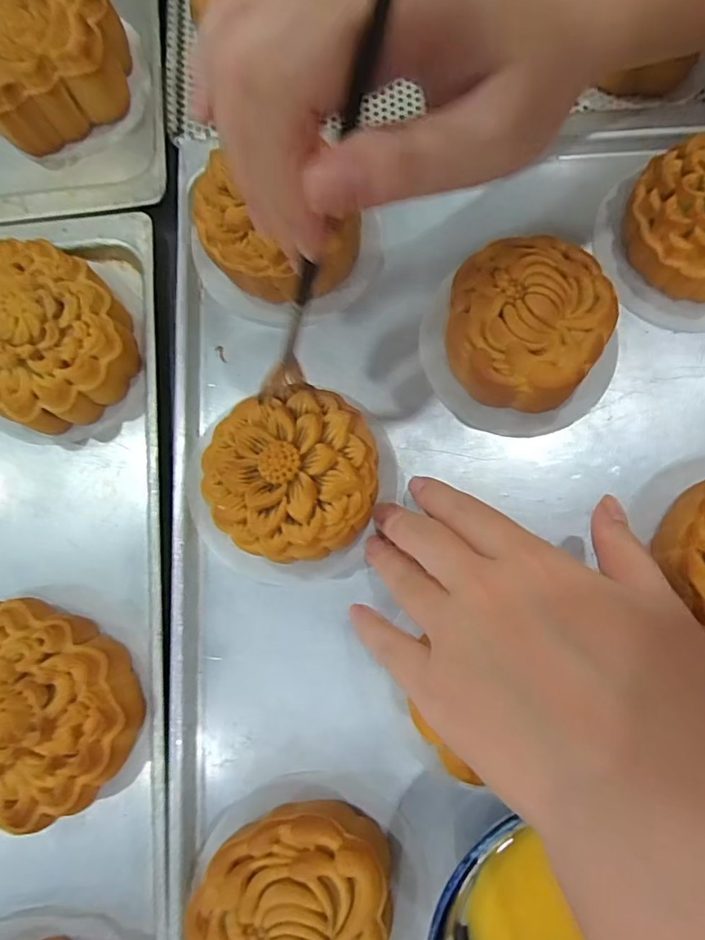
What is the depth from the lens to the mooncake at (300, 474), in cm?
23.5
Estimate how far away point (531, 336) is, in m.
0.230
